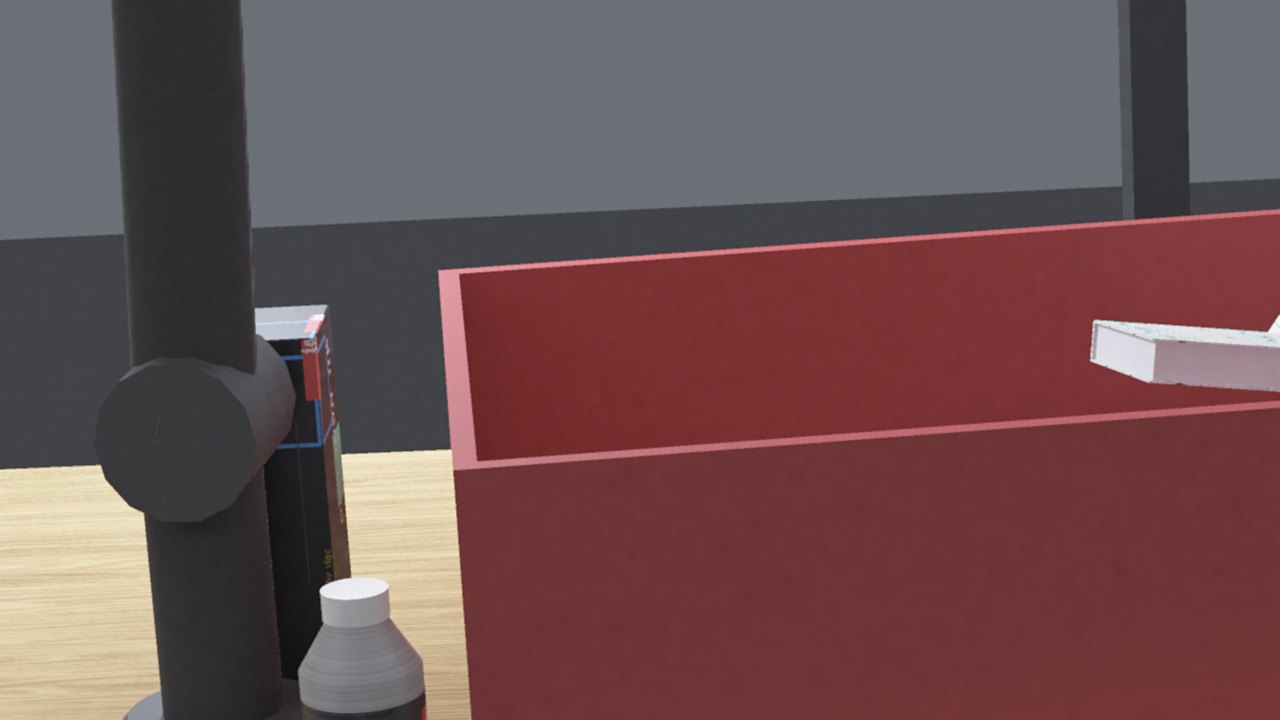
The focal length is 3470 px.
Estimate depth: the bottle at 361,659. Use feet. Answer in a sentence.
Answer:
It's 4.9 ft away.
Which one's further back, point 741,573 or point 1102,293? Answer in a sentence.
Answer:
My answer is point 1102,293.
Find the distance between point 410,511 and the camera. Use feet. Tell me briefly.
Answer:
Roughly 6.7 ft.
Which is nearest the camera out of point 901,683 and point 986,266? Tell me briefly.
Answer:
point 901,683
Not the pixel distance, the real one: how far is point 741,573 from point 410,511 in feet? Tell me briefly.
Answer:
1.8 ft or so.
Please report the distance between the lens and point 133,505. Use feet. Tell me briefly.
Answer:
About 5.1 ft from the camera.
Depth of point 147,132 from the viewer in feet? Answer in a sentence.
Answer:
It's 5.0 ft away.
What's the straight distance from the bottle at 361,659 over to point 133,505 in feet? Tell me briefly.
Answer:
approx 0.5 ft
